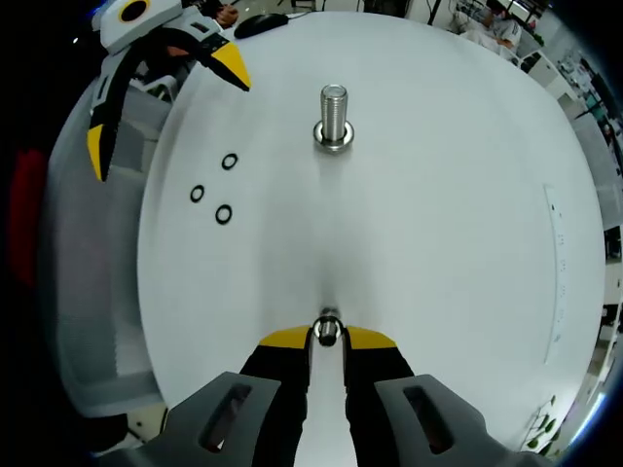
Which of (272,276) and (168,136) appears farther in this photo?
(168,136)

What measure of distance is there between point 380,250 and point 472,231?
10.1 centimetres

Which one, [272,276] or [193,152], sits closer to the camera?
[272,276]

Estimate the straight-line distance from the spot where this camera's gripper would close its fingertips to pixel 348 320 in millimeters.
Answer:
36

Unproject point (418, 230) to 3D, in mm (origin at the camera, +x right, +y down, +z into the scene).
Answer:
(85, -7, 163)

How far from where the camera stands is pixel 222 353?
0.15m

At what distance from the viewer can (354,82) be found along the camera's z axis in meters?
0.19

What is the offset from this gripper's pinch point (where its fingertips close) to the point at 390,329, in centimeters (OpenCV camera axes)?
(5.6, 1.4, 2.6)

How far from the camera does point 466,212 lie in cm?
16.3

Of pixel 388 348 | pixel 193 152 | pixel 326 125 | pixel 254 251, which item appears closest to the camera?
pixel 388 348

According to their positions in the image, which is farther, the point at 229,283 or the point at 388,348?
the point at 229,283

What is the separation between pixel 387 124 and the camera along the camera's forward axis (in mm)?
180

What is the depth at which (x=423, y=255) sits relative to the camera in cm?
15.9

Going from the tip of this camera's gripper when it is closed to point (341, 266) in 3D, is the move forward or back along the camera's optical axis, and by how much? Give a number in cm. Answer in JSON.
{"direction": "forward", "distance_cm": 3.6}

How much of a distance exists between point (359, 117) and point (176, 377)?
34.7cm

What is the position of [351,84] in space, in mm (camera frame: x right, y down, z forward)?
(39, -180, 191)

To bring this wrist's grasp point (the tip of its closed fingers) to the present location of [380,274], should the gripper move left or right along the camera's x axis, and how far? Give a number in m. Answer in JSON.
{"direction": "right", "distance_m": 0.045}

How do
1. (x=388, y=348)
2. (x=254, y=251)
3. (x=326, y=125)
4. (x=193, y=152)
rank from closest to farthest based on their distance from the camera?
1. (x=388, y=348)
2. (x=326, y=125)
3. (x=254, y=251)
4. (x=193, y=152)

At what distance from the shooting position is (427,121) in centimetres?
18.0

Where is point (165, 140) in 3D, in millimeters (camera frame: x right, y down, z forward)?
(-202, -129, 195)

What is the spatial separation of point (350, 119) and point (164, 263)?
241 millimetres

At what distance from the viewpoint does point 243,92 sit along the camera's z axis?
0.647ft

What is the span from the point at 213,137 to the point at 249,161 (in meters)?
0.06

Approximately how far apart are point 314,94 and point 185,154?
0.16m

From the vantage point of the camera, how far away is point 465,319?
148 millimetres

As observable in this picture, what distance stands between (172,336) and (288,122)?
25.4 cm

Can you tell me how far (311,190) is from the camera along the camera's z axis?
0.565 feet
